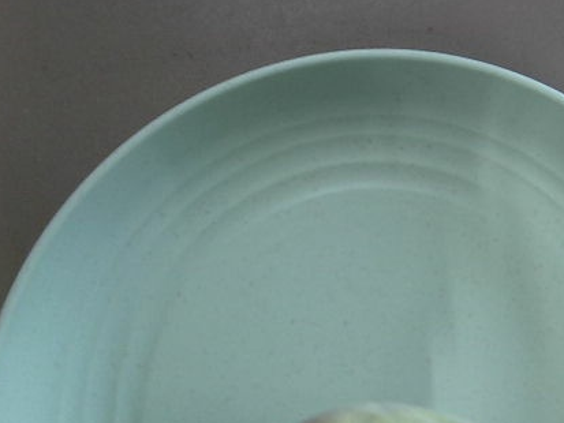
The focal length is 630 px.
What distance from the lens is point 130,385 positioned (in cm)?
20.2

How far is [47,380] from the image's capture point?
0.19m

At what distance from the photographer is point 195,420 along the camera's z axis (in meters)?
0.20

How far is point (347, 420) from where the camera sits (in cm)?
16.3

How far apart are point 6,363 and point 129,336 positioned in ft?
0.11

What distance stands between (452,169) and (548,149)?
0.099ft

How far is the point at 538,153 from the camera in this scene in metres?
0.19

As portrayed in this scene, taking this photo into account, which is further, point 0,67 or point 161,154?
point 0,67

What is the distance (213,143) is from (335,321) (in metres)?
0.07

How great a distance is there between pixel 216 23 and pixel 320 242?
0.08m

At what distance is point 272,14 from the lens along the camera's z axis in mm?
208

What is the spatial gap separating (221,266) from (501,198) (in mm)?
93

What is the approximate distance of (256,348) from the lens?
205mm

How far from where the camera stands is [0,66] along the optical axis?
210 mm

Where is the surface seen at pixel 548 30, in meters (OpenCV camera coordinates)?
(0.091, -0.062, 0.207)

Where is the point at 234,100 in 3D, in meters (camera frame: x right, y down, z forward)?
(-0.014, -0.032, 0.182)

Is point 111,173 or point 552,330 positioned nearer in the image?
point 111,173

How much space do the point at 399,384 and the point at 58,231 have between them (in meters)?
0.11

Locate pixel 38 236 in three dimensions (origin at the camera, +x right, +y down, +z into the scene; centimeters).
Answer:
(-7.8, 0.8, 21.1)

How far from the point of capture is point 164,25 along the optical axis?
209mm
